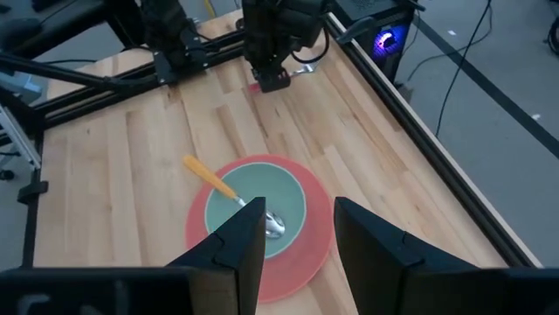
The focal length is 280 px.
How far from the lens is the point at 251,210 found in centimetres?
9.1

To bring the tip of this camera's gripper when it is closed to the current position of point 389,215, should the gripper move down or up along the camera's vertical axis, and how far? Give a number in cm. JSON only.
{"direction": "down", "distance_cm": 7.3}

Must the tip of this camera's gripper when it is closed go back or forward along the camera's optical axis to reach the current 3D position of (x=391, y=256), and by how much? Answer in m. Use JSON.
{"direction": "back", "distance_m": 0.044}

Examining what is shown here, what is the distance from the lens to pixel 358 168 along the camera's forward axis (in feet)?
1.67

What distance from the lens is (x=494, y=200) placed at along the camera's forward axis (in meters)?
1.31

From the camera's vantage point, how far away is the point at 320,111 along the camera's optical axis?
0.58m

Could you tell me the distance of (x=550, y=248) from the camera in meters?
1.20

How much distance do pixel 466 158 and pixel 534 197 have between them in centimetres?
32.0

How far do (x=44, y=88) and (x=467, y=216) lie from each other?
970 millimetres

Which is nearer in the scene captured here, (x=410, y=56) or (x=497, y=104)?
(x=497, y=104)

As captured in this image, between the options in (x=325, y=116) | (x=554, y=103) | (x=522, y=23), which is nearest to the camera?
(x=325, y=116)

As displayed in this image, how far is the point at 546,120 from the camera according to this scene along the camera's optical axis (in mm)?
1482

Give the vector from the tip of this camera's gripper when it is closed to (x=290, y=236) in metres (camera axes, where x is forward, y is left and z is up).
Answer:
(0.318, -0.010, -0.098)

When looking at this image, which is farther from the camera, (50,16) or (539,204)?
(539,204)

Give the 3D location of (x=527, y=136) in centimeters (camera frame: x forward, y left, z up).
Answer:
(144.8, -129.7, 11.8)

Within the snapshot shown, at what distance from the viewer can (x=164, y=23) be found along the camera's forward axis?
22.73 inches

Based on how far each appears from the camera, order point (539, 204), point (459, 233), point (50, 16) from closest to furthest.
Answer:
point (459, 233) < point (50, 16) < point (539, 204)

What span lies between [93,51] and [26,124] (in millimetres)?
504

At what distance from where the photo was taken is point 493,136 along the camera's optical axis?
1473mm

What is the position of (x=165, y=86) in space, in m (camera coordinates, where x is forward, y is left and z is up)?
(0.679, 0.269, 0.177)

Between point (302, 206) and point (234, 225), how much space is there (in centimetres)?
34.7

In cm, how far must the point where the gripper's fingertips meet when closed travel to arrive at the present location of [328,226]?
36.1

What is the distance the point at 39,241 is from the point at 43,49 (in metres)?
0.56

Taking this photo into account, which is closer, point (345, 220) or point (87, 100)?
point (345, 220)

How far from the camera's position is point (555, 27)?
1.70 meters

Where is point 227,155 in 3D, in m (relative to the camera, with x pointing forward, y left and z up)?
(0.559, 0.098, 0.009)

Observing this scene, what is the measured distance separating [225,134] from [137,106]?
242mm
